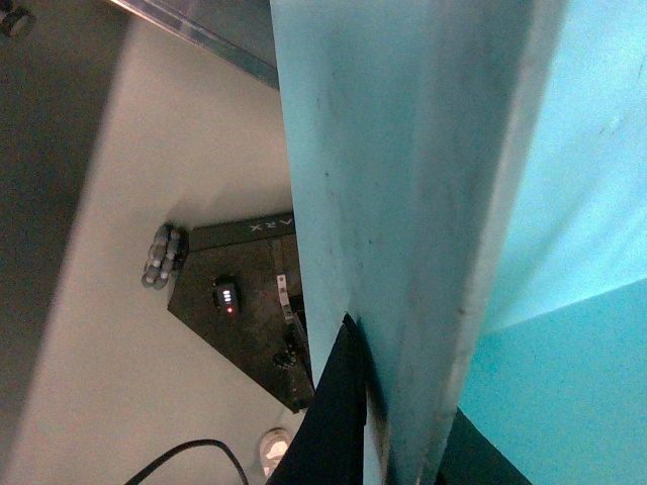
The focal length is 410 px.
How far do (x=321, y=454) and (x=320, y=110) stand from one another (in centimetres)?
7.5

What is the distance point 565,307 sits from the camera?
0.730ft

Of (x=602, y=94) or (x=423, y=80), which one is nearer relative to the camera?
(x=423, y=80)

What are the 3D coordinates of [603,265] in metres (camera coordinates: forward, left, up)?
(0.211, -0.139, -0.006)

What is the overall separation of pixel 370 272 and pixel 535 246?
14.1 centimetres

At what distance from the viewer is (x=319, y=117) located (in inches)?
3.97

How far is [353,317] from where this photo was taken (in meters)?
0.094

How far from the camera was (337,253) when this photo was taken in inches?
3.98

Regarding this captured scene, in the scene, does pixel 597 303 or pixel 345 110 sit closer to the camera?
pixel 345 110

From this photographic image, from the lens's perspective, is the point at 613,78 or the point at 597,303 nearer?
the point at 613,78

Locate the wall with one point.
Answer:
(404, 252)

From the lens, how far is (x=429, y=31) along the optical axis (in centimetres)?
6.4

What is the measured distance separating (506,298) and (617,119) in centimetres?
9.1

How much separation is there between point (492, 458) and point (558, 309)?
187 millimetres

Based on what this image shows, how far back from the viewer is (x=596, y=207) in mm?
189

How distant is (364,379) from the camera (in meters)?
0.081

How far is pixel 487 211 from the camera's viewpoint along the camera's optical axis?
46 mm

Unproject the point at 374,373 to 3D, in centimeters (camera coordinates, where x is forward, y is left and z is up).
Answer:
(8.1, -0.8, -2.4)
